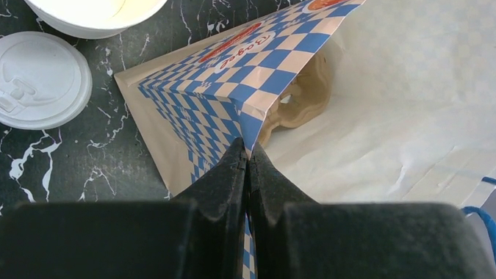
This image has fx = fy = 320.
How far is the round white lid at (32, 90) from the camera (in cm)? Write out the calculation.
Real size ≈ 8.8 cm
Edge pixels: (32, 31), (32, 129)
Size in pixels = 129 - 31 = 98 px
Distance from the camera = focal length · real size / size in pixels = 320 · 8.8 / 98 = 28.7 cm
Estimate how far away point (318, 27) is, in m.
0.155
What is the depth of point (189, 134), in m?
0.211
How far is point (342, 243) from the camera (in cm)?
3.1
